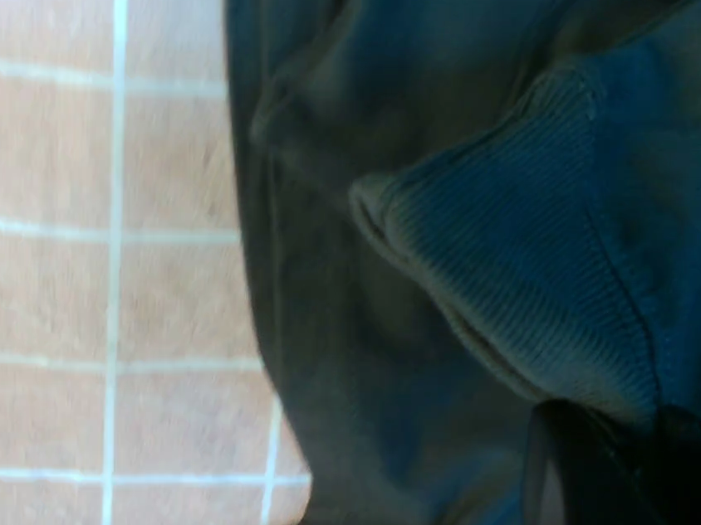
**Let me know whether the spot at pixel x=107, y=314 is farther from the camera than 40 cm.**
No

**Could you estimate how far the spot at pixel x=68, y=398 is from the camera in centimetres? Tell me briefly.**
It's roughly 20.6 cm from the lens.

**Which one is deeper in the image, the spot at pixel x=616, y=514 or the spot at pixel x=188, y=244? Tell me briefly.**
The spot at pixel x=188, y=244 lies farther out.

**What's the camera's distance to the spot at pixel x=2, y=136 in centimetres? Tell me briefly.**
Around 17.8 cm.

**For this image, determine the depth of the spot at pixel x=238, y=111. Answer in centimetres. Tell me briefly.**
18.2 cm or so.

